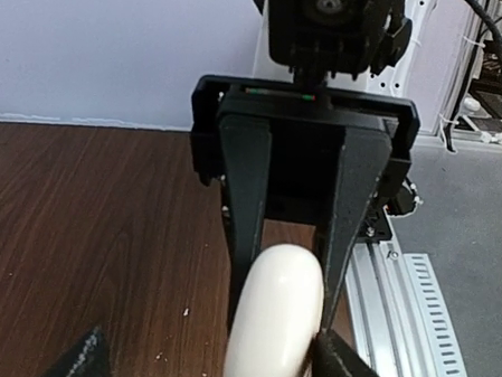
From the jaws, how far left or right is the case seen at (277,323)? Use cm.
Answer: 1.7 centimetres right
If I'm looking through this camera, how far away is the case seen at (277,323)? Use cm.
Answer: 9.0 centimetres
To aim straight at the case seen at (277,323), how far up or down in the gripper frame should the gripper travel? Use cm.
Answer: 1.0 centimetres up
